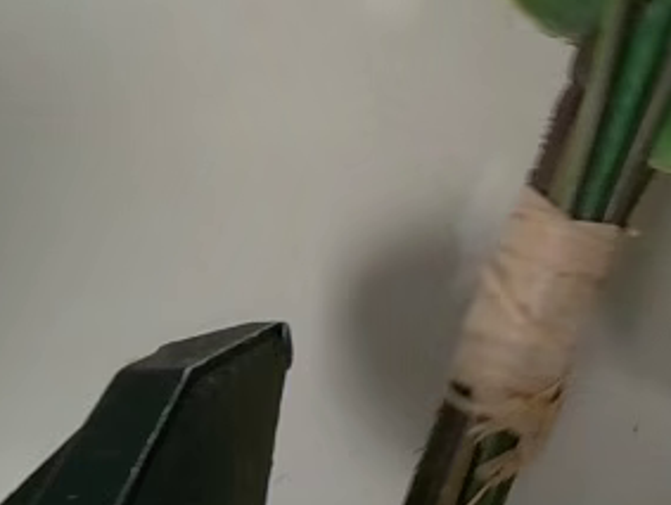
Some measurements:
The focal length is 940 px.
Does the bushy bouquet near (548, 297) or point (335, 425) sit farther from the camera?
Point (335, 425)
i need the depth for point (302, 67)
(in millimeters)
130 mm
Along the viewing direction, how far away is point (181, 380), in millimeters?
79 mm
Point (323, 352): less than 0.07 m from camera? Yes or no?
No
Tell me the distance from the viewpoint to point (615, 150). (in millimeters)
93 mm
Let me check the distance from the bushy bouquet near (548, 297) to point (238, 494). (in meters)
0.037 m
